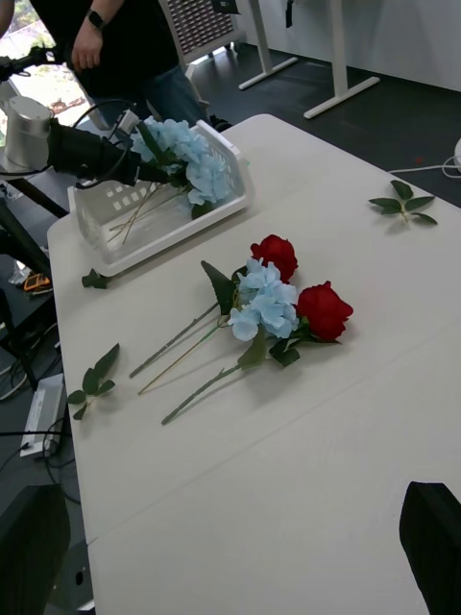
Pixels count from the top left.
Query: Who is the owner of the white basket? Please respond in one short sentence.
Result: The photo does not indicate who owns the basket.
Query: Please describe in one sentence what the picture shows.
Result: A white table holds red and light blue flowers, some loose green leaves, and a white basket containing more blue flowers, with a robotic arm reaching into the basket and a person standing in the background.
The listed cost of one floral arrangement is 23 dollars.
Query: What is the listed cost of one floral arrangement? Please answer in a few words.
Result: 23 dollars
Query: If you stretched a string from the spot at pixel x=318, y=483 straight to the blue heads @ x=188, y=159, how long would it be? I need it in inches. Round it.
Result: I'd say 25 inches.
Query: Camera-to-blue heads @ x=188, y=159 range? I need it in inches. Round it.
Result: I'd estimate 31 inches.
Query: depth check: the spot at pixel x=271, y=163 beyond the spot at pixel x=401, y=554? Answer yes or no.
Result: Yes
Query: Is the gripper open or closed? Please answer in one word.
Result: Open
